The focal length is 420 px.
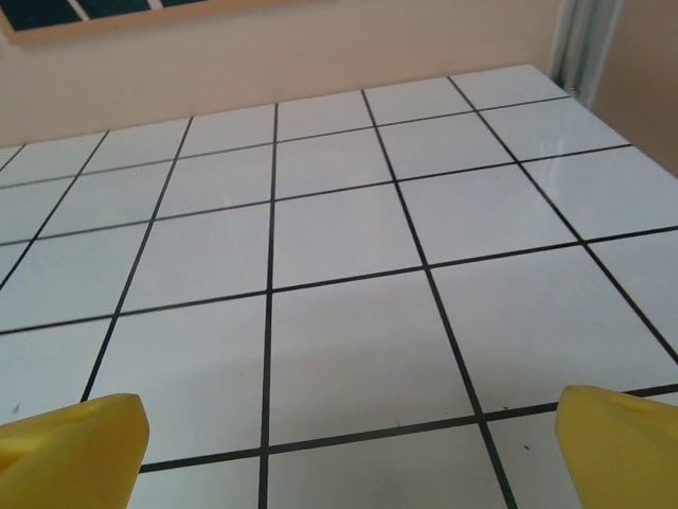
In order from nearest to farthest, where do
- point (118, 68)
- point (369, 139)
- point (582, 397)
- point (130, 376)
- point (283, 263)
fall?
point (582, 397) < point (130, 376) < point (283, 263) < point (369, 139) < point (118, 68)

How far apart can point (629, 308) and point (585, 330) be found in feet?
0.10

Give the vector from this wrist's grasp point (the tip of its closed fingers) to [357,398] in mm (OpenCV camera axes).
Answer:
(7, 34, 111)

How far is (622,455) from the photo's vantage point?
0.07 meters

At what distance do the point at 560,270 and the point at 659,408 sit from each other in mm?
189

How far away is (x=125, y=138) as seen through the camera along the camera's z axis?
464mm

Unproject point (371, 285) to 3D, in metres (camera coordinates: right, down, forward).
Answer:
(0.020, 0.016, 0.258)

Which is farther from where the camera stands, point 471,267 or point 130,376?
point 471,267

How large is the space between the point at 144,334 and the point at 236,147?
0.740ft

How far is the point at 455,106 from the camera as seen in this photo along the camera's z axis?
1.381 feet

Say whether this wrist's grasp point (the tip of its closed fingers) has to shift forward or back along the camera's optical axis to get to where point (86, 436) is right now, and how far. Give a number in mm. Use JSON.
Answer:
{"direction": "back", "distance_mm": 19}

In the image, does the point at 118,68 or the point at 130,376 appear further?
the point at 118,68

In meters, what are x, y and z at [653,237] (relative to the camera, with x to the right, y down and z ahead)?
(0.197, -0.014, 0.259)

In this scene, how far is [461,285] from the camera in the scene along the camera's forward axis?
249mm

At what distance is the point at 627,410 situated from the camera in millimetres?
75

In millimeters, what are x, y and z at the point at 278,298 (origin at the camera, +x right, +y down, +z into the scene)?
(-37, 24, 259)

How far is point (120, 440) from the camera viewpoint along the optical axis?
84 millimetres

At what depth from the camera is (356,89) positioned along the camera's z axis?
484mm

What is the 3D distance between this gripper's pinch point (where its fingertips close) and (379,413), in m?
0.11

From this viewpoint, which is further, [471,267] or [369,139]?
[369,139]

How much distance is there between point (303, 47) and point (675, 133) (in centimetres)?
36.3

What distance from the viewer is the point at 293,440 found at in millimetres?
193

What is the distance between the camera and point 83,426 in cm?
7.5

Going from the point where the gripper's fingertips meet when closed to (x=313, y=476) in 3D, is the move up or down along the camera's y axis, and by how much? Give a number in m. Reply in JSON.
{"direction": "down", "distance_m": 0.060}

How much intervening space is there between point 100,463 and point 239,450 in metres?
0.12

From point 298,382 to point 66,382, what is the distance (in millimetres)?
133

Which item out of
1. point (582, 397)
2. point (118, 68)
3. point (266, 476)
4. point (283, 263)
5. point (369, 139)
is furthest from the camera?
point (118, 68)
